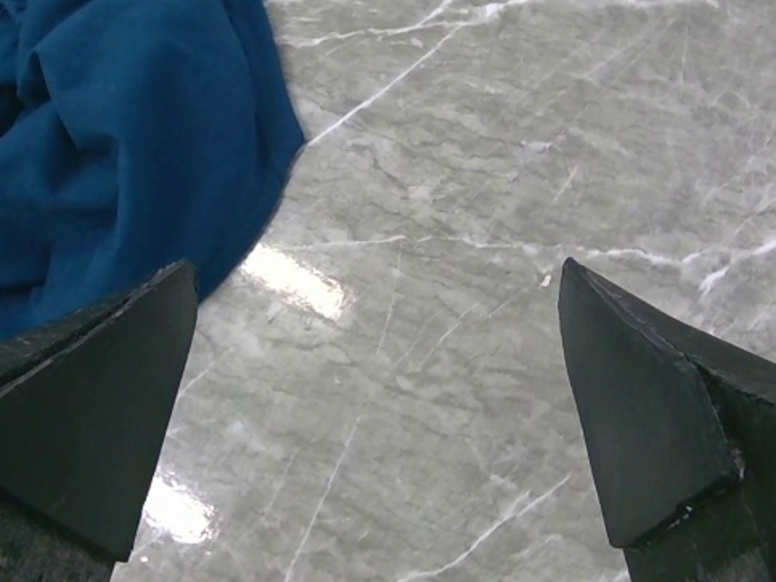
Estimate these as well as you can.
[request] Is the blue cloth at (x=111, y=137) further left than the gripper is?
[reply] Yes
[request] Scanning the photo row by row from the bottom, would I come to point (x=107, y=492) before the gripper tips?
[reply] Yes.
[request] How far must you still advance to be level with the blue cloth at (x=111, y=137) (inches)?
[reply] About 5.2 in along the axis.
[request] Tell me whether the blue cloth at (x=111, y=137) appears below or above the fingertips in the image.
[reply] The blue cloth at (x=111, y=137) appears above the fingertips in the image.
